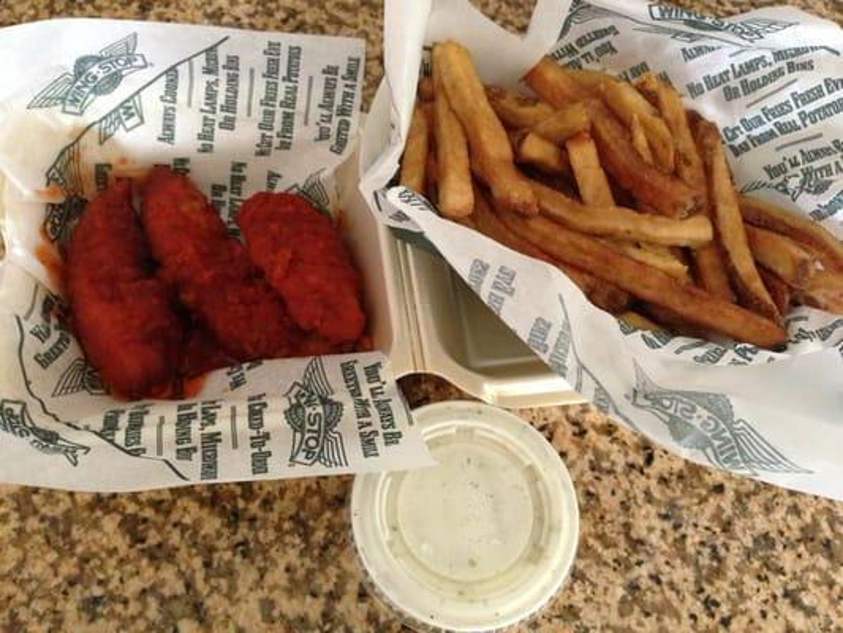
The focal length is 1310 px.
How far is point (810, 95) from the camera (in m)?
0.500
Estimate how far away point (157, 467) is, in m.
0.423
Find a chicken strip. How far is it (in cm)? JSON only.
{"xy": [120, 299], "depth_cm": 46.9}
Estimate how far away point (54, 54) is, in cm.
47.7
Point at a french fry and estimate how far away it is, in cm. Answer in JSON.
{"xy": [647, 282], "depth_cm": 44.5}
